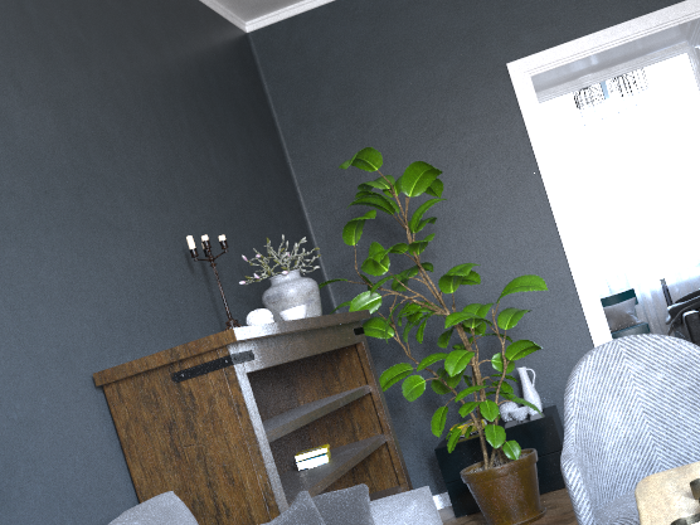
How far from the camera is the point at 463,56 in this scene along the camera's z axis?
633 centimetres

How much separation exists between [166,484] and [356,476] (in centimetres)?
184

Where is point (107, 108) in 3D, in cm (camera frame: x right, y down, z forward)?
(-87, -55, 416)

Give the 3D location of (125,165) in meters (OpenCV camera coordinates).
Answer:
(-0.81, -0.35, 4.14)

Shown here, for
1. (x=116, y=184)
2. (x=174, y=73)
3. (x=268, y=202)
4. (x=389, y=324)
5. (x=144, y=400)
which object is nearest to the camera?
(x=144, y=400)

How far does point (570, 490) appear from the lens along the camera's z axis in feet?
9.08

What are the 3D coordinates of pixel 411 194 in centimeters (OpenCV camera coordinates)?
(29, -32, 524)

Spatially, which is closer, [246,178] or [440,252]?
[246,178]

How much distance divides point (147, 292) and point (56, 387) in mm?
877

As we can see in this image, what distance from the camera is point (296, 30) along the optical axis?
21.5 ft

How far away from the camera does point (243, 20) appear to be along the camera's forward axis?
6546 millimetres

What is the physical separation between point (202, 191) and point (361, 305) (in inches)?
37.8

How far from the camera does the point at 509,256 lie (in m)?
6.26

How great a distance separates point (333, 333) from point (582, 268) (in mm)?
2146

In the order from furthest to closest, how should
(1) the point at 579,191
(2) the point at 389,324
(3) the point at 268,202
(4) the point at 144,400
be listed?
(1) the point at 579,191
(3) the point at 268,202
(2) the point at 389,324
(4) the point at 144,400

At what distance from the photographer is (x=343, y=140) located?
6479mm

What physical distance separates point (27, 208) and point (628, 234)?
26.5ft

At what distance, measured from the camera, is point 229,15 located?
249 inches

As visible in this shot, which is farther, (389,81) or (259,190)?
(389,81)

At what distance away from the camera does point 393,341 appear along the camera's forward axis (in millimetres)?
6401

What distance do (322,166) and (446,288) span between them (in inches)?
61.1

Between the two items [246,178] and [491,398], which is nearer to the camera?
[246,178]

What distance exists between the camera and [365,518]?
9.11 ft
